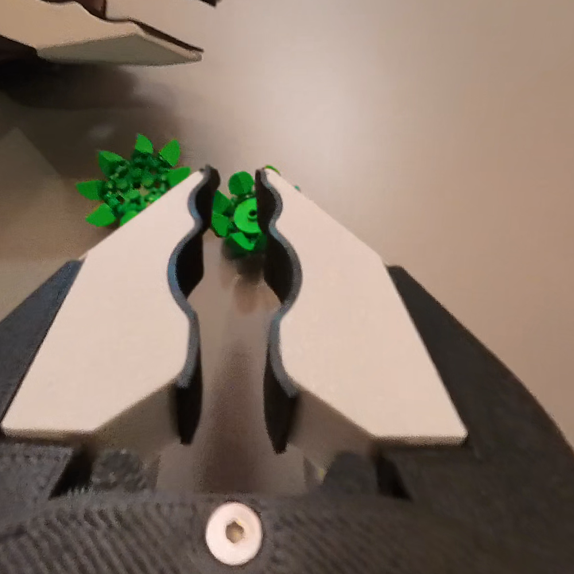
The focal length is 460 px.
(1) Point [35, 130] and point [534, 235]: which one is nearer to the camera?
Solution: point [534, 235]
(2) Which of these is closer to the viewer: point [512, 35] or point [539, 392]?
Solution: point [539, 392]
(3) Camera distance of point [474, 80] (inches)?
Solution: about 8.2 inches
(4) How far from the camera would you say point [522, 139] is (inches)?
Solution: about 7.7 inches
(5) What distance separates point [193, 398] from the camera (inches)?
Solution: about 3.0 inches
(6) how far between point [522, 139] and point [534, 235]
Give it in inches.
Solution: about 1.7 inches
